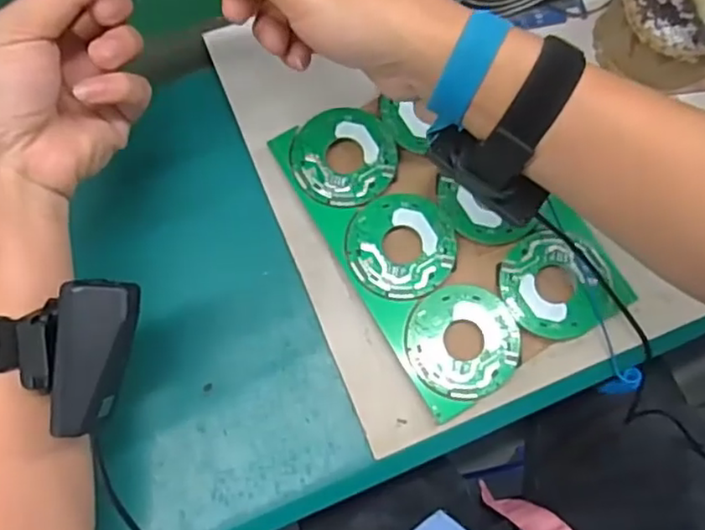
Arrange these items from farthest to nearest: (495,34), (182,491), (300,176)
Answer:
(300,176)
(182,491)
(495,34)

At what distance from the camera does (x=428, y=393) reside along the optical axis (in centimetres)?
39.0

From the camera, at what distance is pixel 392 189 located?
43.0 cm

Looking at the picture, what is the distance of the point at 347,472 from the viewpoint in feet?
1.290

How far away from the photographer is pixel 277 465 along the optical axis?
0.393 metres

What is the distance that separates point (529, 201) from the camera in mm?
360

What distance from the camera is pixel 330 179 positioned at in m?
0.426

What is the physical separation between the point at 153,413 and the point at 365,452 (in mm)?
131

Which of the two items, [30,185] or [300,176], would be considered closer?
[30,185]

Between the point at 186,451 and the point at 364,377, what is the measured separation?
0.116 metres

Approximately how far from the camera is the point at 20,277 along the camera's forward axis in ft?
1.025

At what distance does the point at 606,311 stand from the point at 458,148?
0.148 m

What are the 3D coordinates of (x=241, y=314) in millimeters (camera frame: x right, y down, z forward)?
(-70, 31, 417)

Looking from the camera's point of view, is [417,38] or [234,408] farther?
[234,408]

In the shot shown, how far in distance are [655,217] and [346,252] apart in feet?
0.602

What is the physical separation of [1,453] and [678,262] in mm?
334

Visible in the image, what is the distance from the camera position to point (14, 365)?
0.298 m

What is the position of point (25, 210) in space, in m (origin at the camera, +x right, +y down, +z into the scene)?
(-0.154, -0.026, 0.312)

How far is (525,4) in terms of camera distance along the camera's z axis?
1.498ft

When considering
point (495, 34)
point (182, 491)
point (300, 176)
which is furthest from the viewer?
point (300, 176)

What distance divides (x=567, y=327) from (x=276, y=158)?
0.217 metres

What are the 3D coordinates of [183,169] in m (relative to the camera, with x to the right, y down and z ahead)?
(-0.113, -0.064, 0.438)

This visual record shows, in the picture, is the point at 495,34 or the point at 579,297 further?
the point at 579,297
